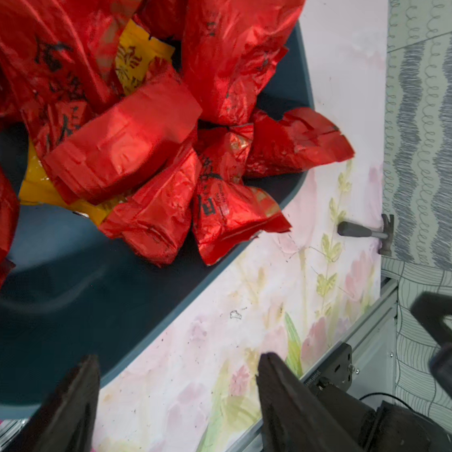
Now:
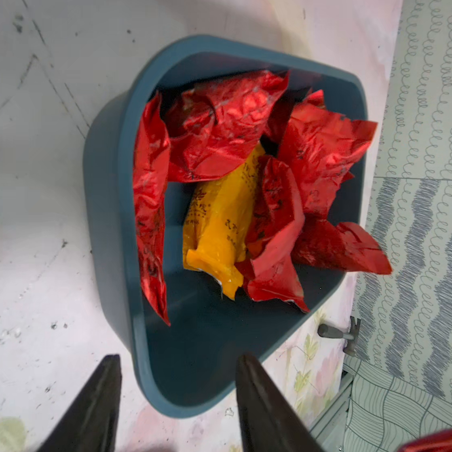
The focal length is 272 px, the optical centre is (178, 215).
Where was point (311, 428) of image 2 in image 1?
[348, 336]
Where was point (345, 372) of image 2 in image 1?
[387, 278]
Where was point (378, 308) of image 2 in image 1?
[416, 201]
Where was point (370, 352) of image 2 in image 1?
[413, 251]
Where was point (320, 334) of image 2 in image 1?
[340, 232]
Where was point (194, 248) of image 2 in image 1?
moved
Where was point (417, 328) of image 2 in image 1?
out of view
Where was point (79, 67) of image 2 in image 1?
out of view
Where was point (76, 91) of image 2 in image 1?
out of view
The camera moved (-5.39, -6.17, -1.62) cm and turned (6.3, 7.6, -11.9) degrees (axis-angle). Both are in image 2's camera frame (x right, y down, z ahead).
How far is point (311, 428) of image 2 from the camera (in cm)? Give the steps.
Same point in image 1: (348, 336)
Lens distortion: small, but non-square pixels can throw off triangulation
Estimated depth ≈ 45.4 cm
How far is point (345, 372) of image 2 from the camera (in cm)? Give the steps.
Same point in image 1: (387, 278)
Lens distortion: small, but non-square pixels can throw off triangulation
Estimated depth ≈ 58.7 cm
